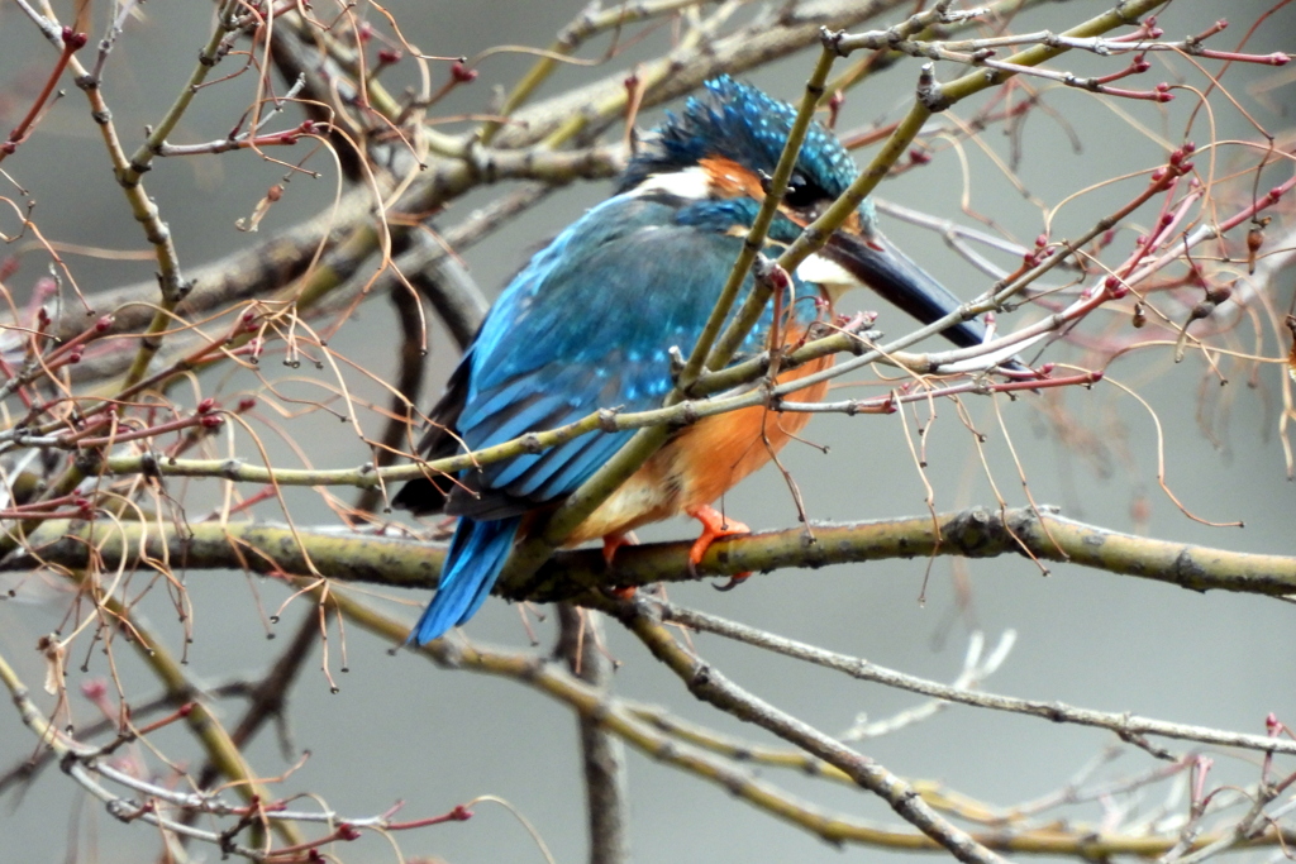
Prompt: Please work out how wide the kingfisher is. Report lengths in inches. Leave out the unit.
Response: 2.1

Prompt: Tell me how far into the scene the kingfisher sits, measured from the camera. Report lengths in inches. Leave out the unit.
Response: 13.5

